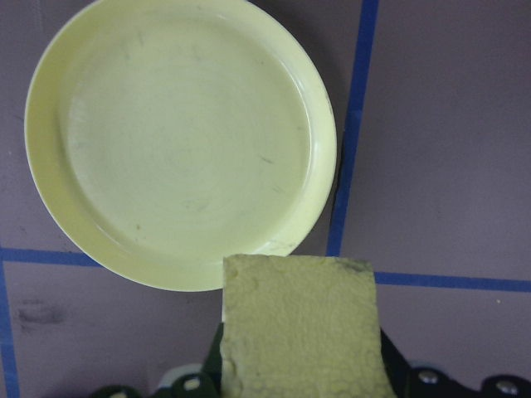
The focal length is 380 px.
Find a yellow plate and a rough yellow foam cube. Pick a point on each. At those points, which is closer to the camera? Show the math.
Yellow plate: pixel (181, 132), depth: about 24.3 cm
Rough yellow foam cube: pixel (301, 333), depth: about 12.9 cm
Comparison: 12.9 < 24.3
Closer: rough yellow foam cube
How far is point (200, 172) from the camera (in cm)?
25.1
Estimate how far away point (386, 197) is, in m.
0.267
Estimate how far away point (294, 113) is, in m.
0.241
